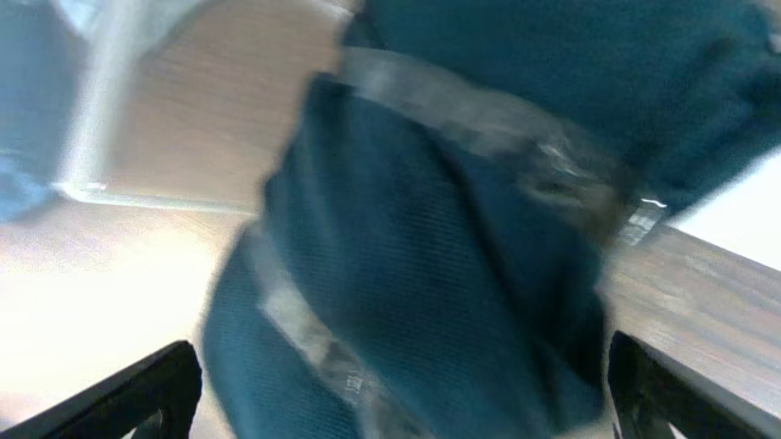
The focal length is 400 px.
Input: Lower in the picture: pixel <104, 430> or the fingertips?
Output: Pixel <104, 430>.
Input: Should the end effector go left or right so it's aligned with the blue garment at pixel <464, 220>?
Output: Right.
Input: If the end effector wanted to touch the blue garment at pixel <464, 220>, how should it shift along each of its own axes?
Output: 0.8 inches to the right; 1.2 inches up; 0.7 inches forward.
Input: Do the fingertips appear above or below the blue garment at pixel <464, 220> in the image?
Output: Below.
